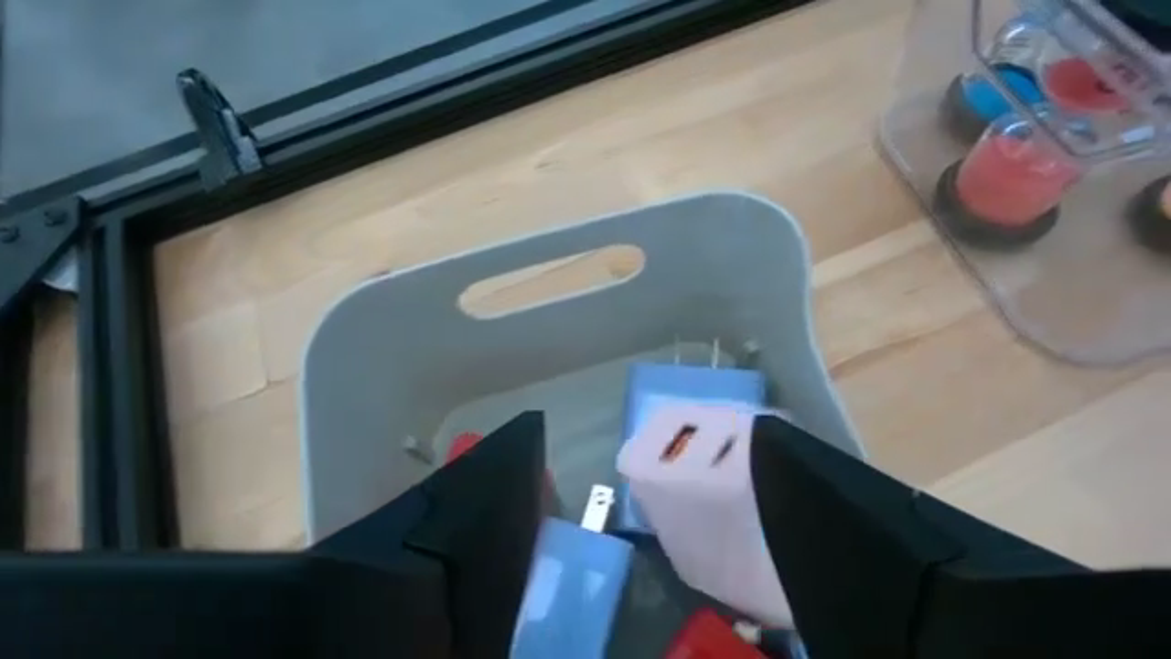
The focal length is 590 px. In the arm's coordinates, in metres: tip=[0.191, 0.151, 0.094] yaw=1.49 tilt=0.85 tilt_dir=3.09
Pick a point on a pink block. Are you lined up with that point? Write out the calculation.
Pink block: at (687, 493)
Where the gripper would land if lowered straight down: (637, 500)
Gap right in the picture ≈ 0.012 m
Gap up in the picture ≈ 0.000 m
Picture right, in the arm's axes = (cos(yaw), sin(yaw)) = (cos(1.49), sin(1.49)) = (0.081, 0.997)
Picture up, in the arm's axes = (-sin(yaw), cos(yaw)) = (-0.997, 0.081)
Move = gap right × picture right + gap up × picture up = 0.012 × (0.081, 0.997) + 0.000 × (-0.997, 0.081) = (0.001, 0.012) m
Goal = tip + move = (0.191, 0.151) + (0.001, 0.012) = (0.192, 0.163) m
Distance to move = √(0.001² + 0.012²) = 0.012 m
Lined up (within 0.02 m)? 0.012 < 0.02, so yes
